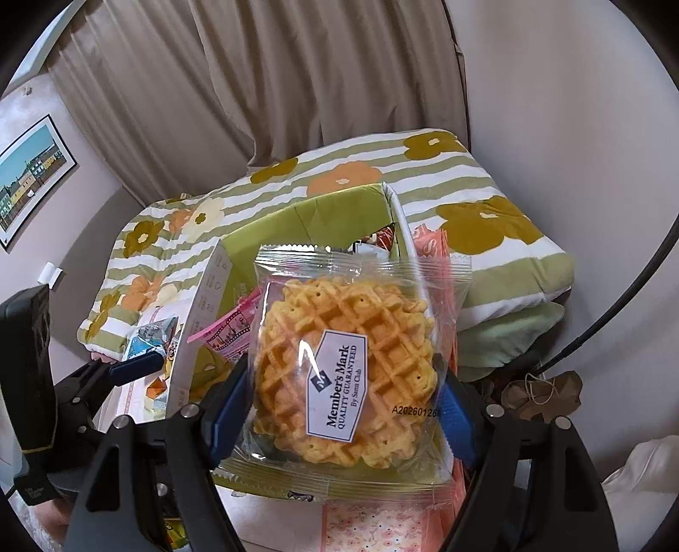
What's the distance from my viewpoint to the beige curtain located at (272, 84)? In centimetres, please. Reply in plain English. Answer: Relative to the camera, the beige curtain located at (272, 84) sits at a depth of 96 cm.
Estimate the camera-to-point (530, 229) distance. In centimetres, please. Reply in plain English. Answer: Point (530, 229) sits 46 cm from the camera.
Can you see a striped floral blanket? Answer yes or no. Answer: Yes
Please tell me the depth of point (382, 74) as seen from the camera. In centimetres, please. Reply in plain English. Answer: Point (382, 74) is at a depth of 95 cm.
